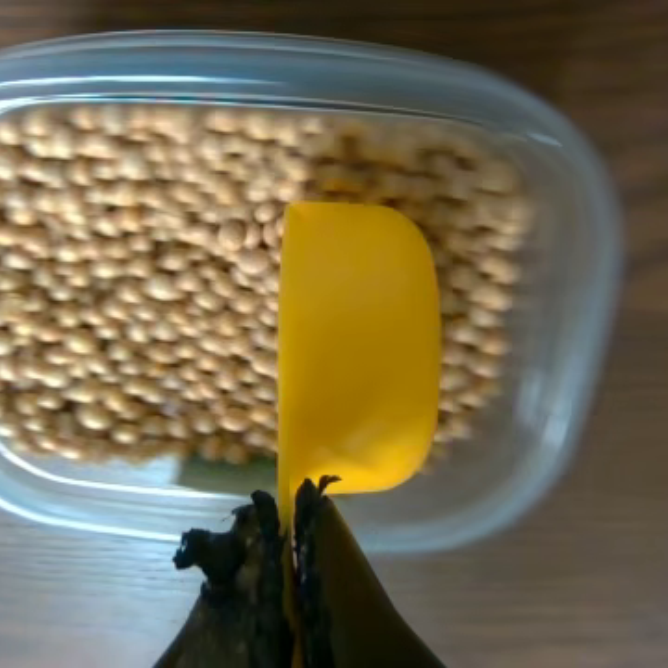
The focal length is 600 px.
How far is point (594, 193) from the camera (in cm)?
12.2
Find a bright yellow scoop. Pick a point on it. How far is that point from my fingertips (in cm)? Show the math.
Where the fingertips would meet: at (267, 552), depth ≈ 9.5 cm
Bright yellow scoop: at (359, 295), depth ≈ 11.3 cm
Ahead = object depth - fingertip depth = 11.3 - 9.5 = 1.8 cm
Right of the fingertips ≈ 1.7 cm
Down from the fingertips ≈ -4.1 cm
Total distance = √(ahead² + right² + down²) = √(1.8² + 1.7² + (-4.1)²) = 4.8 cm
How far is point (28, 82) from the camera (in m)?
0.12
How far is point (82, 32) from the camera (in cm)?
17.8
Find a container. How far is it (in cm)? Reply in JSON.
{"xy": [193, 67], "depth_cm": 12.1}
